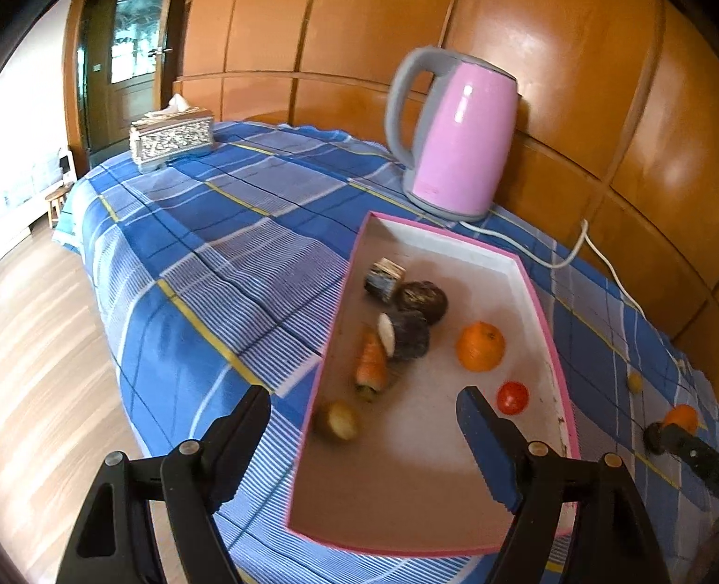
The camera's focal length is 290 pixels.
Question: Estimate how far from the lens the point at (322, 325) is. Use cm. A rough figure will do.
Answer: Roughly 22 centimetres.

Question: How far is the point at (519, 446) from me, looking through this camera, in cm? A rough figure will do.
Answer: I'd estimate 7 centimetres.

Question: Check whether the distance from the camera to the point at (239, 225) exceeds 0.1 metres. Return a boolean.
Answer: True

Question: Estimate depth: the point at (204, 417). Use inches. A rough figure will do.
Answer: Somewhere near 6 inches.

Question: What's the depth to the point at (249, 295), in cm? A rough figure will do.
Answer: Its depth is about 23 centimetres.

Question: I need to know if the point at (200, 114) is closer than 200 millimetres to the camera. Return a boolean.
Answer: False

